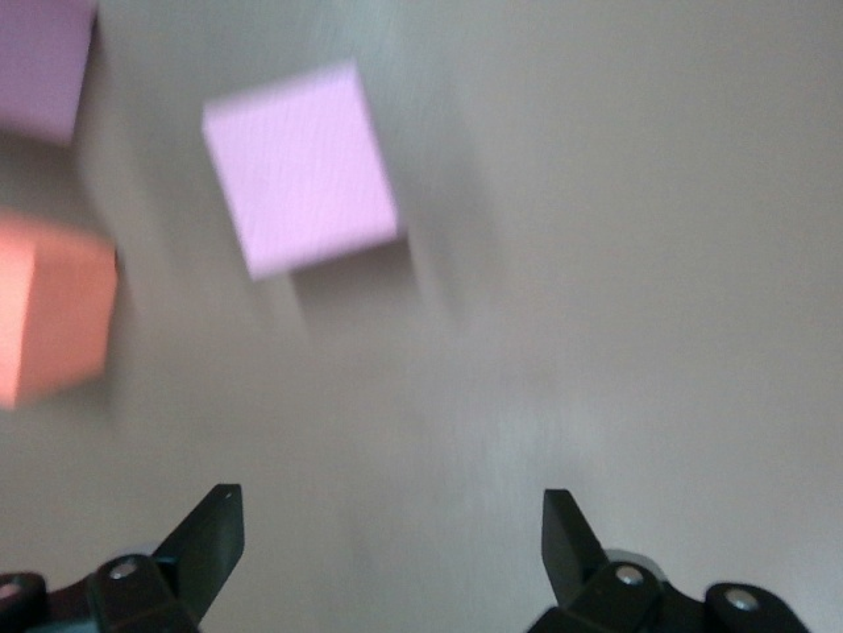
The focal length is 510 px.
Left or right: which way must the jaws travel to line up with the pink block at x=291, y=144?

left

Should the TCP slide left or right to align with the orange block at x=57, y=269?

left

How far to go forward till I'm level with the orange block at x=57, y=269 in inches?

2.2in

